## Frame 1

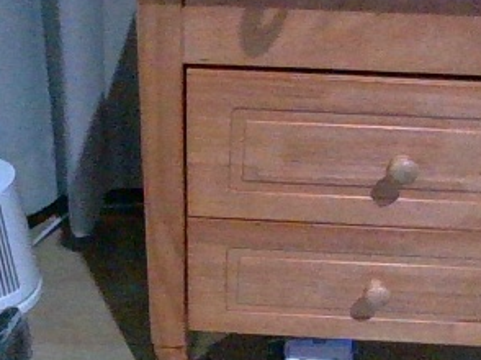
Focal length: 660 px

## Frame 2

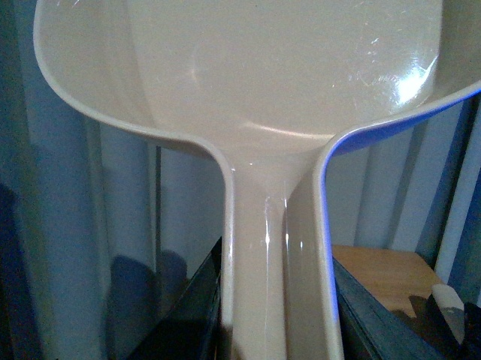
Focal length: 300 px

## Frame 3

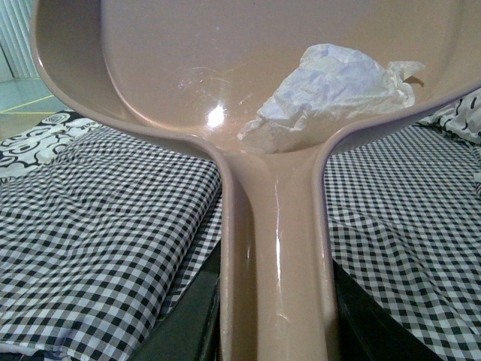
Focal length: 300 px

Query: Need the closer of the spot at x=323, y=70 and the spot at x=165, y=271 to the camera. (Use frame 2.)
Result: the spot at x=323, y=70
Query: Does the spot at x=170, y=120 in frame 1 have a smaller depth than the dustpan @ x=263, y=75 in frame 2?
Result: no
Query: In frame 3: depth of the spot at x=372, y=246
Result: roughly 57.1 cm
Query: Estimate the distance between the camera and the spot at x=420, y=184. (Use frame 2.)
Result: roughly 67.5 cm
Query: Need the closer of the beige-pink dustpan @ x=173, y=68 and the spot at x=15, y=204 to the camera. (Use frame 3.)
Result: the beige-pink dustpan @ x=173, y=68
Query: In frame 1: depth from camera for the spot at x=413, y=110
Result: roughly 54.5 cm
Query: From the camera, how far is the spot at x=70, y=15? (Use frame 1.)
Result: roughly 81.1 cm
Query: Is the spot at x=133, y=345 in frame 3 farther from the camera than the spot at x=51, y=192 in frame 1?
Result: no
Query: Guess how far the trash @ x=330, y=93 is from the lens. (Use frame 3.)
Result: roughly 13.1 cm
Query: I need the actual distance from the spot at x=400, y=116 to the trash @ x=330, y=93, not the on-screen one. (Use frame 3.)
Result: roughly 5.2 cm
